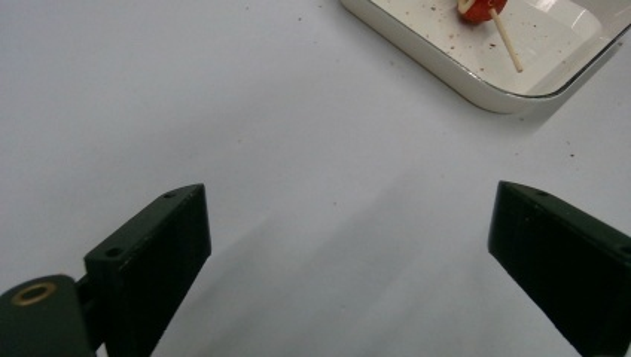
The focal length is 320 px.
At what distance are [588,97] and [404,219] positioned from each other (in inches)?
5.45

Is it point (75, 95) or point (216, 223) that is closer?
point (216, 223)

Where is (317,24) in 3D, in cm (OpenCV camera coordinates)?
(0.2, -9.0, 18.9)

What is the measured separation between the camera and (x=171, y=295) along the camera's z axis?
0.244 ft

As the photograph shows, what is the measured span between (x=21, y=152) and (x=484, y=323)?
19.3 centimetres

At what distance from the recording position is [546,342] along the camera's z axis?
4.39 inches

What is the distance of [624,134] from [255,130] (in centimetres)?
18.7

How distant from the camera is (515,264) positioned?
8.3cm

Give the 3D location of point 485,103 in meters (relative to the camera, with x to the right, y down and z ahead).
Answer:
(0.085, -0.037, 0.159)

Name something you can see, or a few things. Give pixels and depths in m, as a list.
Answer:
- pale skewer (505, 40): 0.187 m

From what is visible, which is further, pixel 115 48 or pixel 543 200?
pixel 115 48

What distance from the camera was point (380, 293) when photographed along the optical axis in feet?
0.379

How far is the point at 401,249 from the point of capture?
0.125 m

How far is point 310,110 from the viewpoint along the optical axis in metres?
0.156

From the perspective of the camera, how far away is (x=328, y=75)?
169 millimetres

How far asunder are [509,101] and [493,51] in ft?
0.176

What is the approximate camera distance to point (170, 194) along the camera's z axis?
0.084 m

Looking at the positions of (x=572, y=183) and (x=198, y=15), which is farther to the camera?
(x=198, y=15)
